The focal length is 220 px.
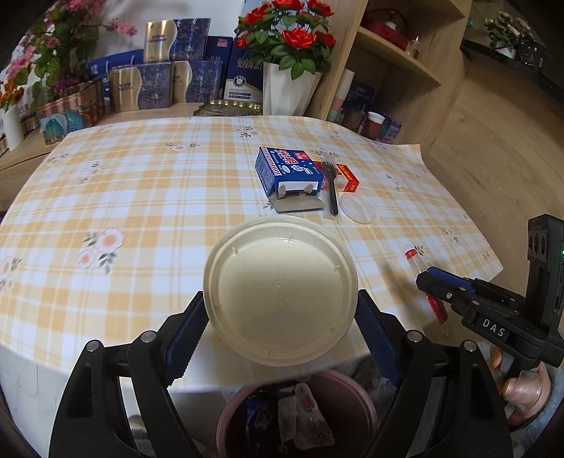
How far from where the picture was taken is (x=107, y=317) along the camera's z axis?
5.63 inches

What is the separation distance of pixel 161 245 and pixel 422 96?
3.163 ft

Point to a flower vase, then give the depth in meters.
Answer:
(287,90), 0.507 meters

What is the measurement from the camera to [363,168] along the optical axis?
467mm

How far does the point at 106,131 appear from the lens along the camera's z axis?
0.354 metres

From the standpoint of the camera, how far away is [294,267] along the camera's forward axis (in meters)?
0.133

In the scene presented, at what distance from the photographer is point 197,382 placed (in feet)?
0.446

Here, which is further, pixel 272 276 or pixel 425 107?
pixel 425 107

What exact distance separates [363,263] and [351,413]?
0.990 ft

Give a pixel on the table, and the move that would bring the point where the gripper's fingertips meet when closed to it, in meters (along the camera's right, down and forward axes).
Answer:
(140, 197), offset (-0.190, -0.085, 0.119)

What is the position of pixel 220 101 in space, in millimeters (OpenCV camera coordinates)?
(-215, -474, 649)

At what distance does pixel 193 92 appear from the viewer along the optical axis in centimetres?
59.8

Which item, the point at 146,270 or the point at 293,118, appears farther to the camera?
the point at 293,118

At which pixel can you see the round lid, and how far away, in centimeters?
(280, 288), 12.5 centimeters

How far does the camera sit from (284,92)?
51.6cm

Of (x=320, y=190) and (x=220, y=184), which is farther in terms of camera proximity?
(x=320, y=190)

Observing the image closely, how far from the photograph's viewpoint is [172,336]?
0.242 feet

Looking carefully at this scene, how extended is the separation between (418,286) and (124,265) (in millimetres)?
295

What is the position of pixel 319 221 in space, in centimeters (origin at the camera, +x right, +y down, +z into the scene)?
(5.4, -1.7, 29.7)

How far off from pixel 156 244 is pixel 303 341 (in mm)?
187
